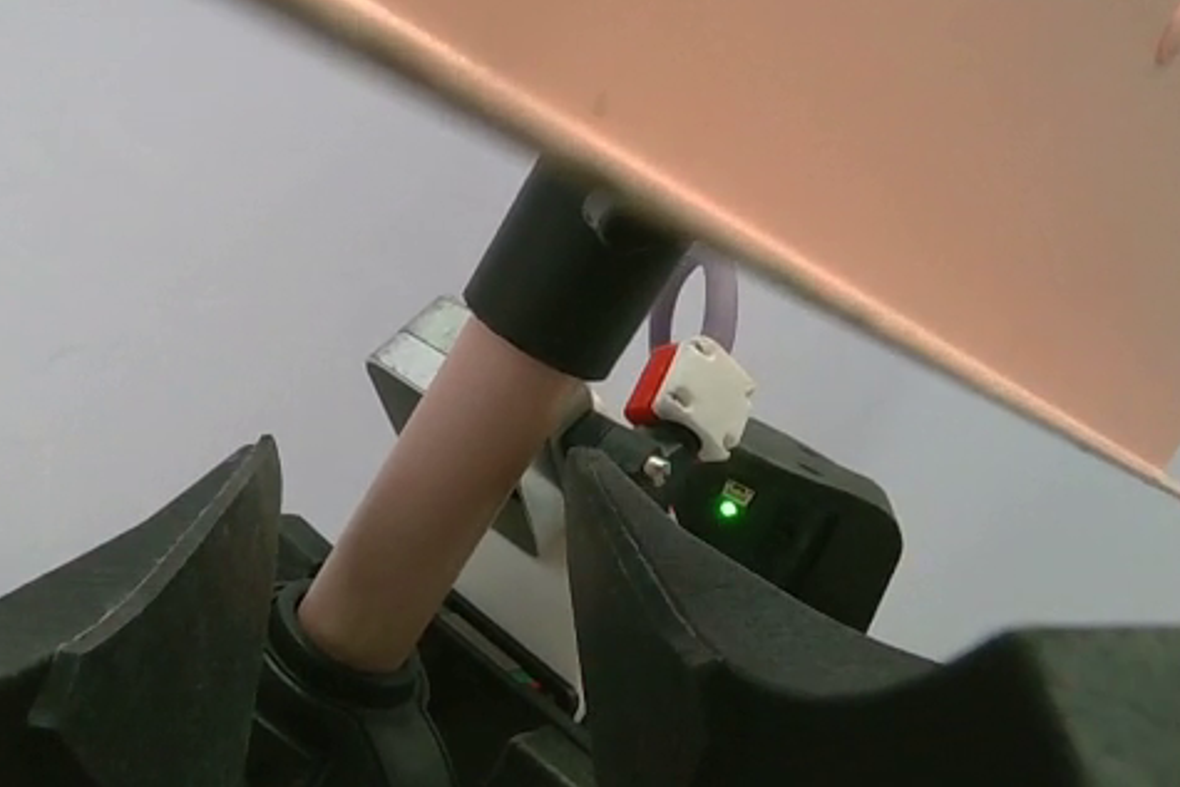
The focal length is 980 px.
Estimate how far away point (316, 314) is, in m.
0.50
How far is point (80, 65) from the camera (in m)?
0.47
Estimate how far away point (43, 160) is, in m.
0.48
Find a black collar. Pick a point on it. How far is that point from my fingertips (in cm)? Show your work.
Where the fingertips would meet: at (421, 471), depth: about 14.9 cm
Black collar: at (570, 274), depth: about 14.7 cm
Forward = object depth - fingertip depth = 14.7 - 14.9 = -0.2 cm
Right of the fingertips: about 2.2 cm
Down from the fingertips: about -3.0 cm
Total distance = sqrt(forward^2 + right^2 + down^2) = sqrt((-0.2)^2 + 2.2^2 + (-3.0)^2) = 3.7 cm
